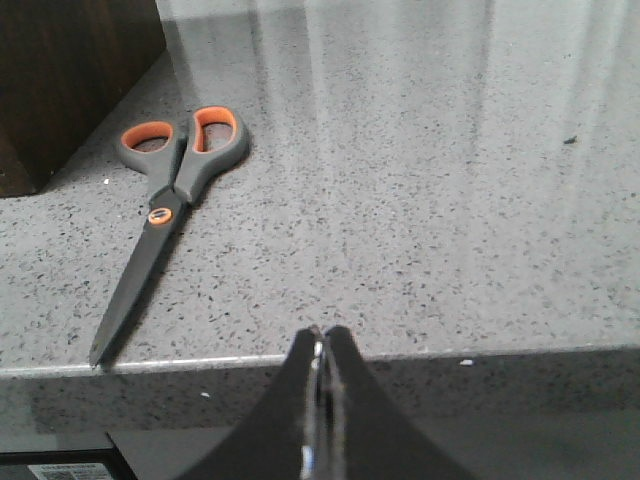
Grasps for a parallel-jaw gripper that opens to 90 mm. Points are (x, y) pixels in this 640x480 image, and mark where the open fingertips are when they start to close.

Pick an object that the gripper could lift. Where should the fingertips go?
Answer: [[128, 211], [229, 189]]

